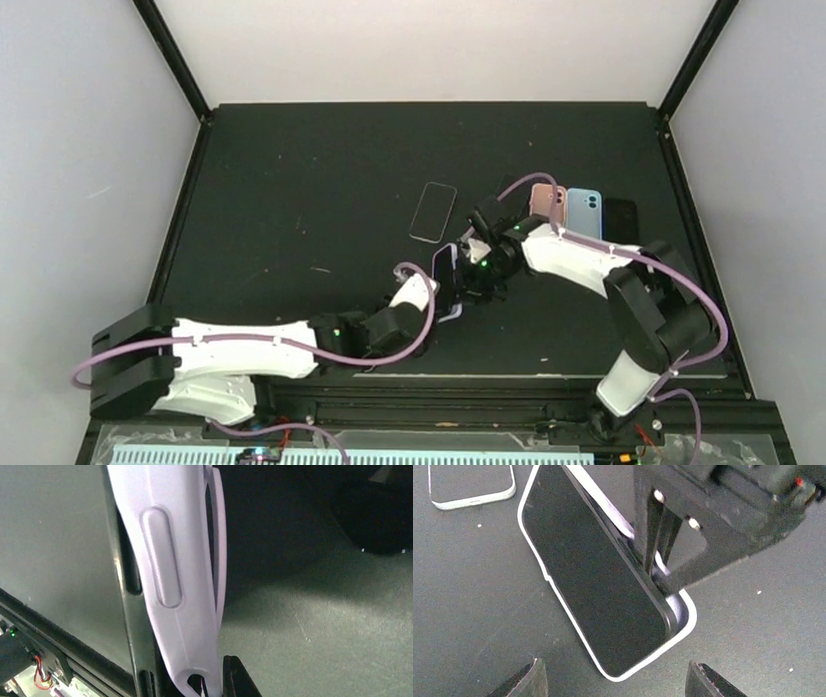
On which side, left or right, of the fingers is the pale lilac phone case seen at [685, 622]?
Right.
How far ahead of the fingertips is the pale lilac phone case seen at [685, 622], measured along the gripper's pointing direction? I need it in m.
0.051 meters.
